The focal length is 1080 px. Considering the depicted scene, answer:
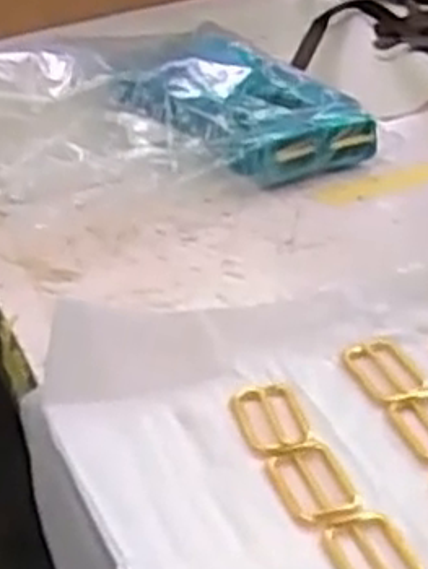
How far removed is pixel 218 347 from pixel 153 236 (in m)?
0.155

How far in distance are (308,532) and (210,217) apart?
0.276m

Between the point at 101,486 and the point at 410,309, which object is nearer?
the point at 101,486

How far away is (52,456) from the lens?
49.1 centimetres

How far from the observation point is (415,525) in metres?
0.470

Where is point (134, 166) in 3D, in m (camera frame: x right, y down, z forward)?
(-0.051, -0.075, 0.689)

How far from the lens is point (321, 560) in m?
0.453

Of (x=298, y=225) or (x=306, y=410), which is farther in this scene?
(x=298, y=225)

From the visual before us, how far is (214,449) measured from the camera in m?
0.514

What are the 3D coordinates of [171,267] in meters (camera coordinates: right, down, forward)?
(-0.025, -0.011, 0.647)

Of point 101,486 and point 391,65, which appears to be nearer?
point 101,486

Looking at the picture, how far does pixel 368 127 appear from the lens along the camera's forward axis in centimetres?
74.8

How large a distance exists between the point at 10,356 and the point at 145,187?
0.152 meters

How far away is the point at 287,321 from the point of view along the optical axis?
565 millimetres

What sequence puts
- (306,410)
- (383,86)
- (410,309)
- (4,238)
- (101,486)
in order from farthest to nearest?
1. (383,86)
2. (4,238)
3. (410,309)
4. (306,410)
5. (101,486)

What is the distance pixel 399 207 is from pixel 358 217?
27 millimetres

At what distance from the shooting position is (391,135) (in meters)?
0.764

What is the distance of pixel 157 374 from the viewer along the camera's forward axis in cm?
53.3

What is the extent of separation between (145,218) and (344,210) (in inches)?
5.11

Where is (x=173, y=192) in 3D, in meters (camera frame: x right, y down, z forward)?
(-0.026, -0.059, 0.692)

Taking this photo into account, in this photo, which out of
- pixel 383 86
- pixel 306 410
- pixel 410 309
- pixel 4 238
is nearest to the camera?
pixel 306 410

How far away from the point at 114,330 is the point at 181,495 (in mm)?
89

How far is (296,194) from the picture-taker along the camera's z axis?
28.51 inches
